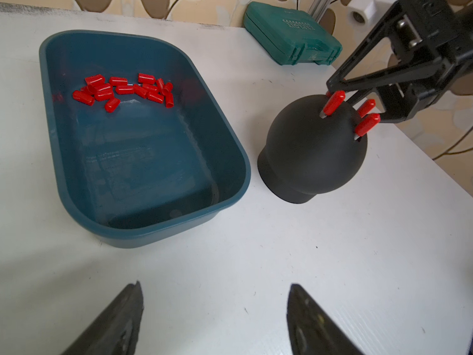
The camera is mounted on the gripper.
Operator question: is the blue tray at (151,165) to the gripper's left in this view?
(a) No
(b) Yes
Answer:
(b) Yes
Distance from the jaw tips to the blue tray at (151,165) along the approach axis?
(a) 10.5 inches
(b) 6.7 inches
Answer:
(b) 6.7 inches
